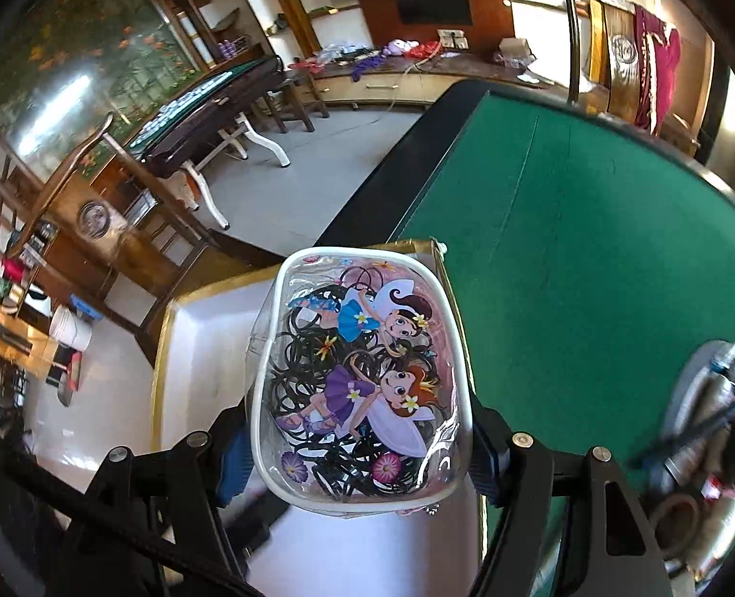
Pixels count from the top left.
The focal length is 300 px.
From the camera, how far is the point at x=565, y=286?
194 mm

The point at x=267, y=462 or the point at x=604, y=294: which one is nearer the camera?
the point at x=267, y=462

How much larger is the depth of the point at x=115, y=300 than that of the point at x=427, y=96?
226 mm

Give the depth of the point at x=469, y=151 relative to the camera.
289 mm

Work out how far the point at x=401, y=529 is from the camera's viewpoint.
141 mm

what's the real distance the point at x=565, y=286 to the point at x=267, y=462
227 mm

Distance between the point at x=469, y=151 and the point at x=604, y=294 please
207 mm

